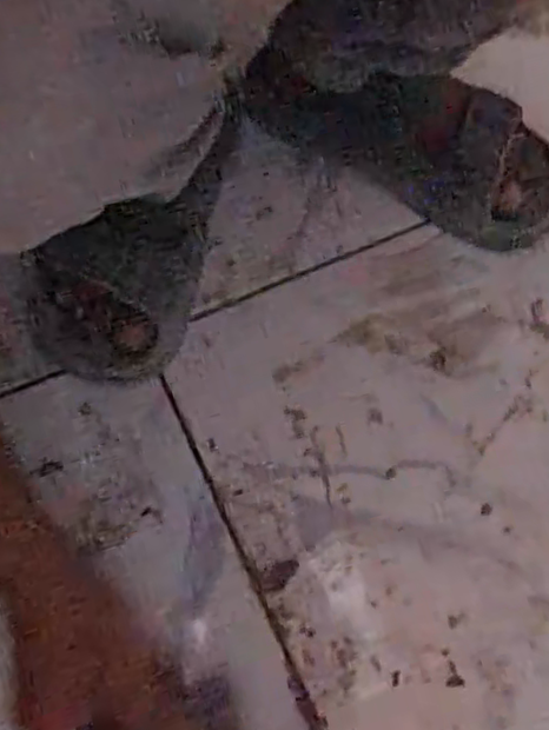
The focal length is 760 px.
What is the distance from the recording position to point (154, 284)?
0.52 meters

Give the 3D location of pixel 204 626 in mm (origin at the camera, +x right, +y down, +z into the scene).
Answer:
(-41, 155, 451)

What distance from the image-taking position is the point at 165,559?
47.2 cm

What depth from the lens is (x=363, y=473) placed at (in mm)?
486

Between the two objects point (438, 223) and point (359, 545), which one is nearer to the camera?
point (359, 545)

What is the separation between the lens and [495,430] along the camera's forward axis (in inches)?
19.48

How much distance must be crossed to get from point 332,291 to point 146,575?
236mm

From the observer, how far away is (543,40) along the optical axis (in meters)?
0.64

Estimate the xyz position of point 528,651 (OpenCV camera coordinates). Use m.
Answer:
(0.148, 0.167, 0.428)

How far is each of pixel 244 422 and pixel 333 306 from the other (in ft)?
0.36

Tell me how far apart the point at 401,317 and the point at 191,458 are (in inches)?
6.98

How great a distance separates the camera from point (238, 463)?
49.6 cm

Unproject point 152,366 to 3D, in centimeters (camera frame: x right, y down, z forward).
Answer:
(-8.0, 0.2, 51.4)

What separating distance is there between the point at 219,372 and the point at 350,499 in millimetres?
127

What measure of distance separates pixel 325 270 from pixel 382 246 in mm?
47

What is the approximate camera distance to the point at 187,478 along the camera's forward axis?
494 mm

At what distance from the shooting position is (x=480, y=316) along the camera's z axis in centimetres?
53.2

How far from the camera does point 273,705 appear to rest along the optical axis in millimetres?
428

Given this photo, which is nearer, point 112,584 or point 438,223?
point 112,584

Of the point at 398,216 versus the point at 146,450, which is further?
the point at 398,216

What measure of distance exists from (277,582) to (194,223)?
25.8 cm
